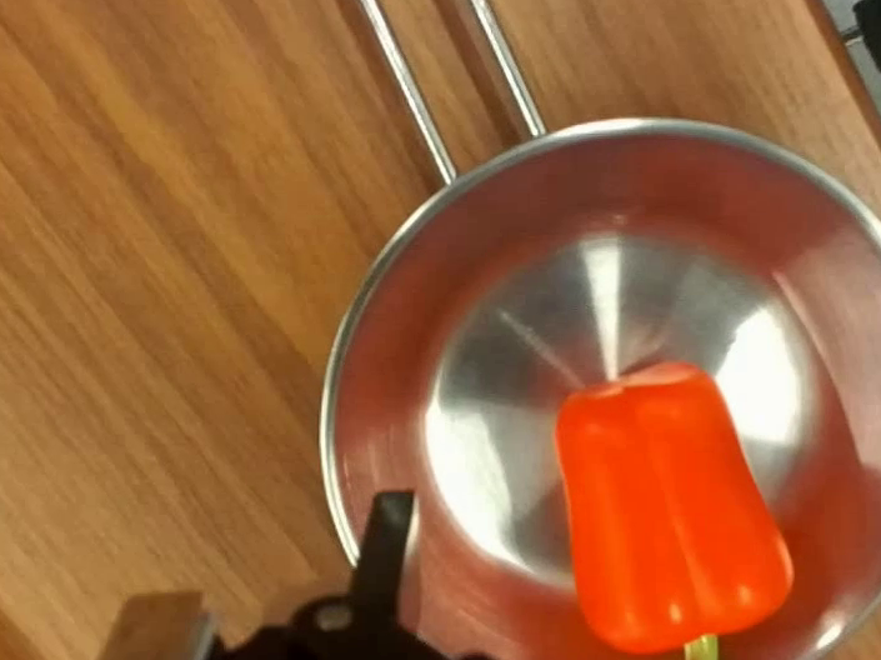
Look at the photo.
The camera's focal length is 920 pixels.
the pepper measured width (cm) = 4
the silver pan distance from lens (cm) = 22
